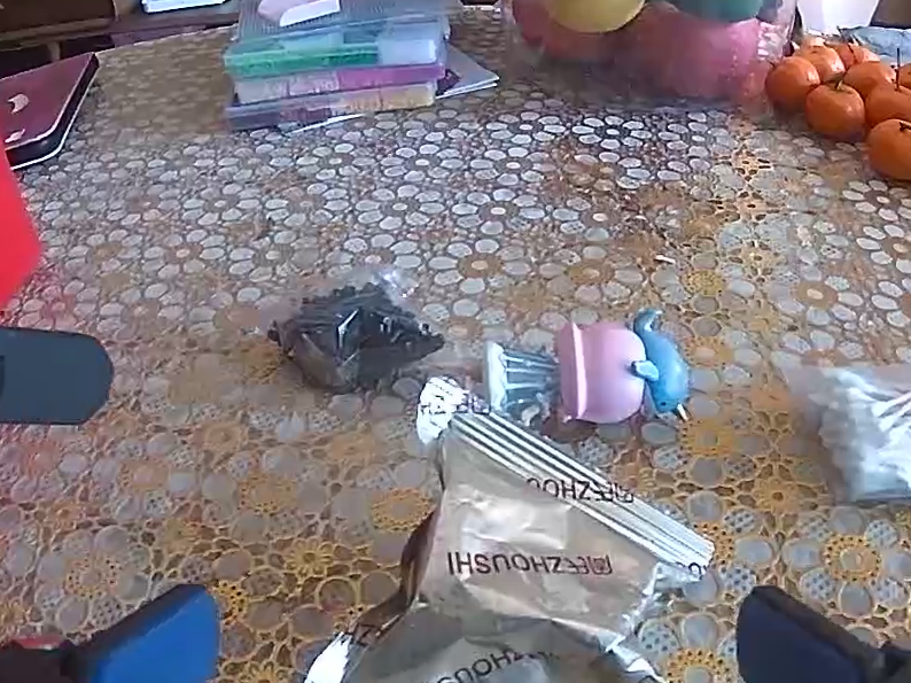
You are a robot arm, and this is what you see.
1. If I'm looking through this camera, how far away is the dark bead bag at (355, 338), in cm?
Close to 30.7 cm.
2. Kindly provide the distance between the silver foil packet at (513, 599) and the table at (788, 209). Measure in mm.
About 280 mm, straight-line.
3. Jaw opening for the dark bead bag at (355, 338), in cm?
Maybe 4.4 cm.
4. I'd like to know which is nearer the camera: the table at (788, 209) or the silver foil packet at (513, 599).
The closer one is the silver foil packet.
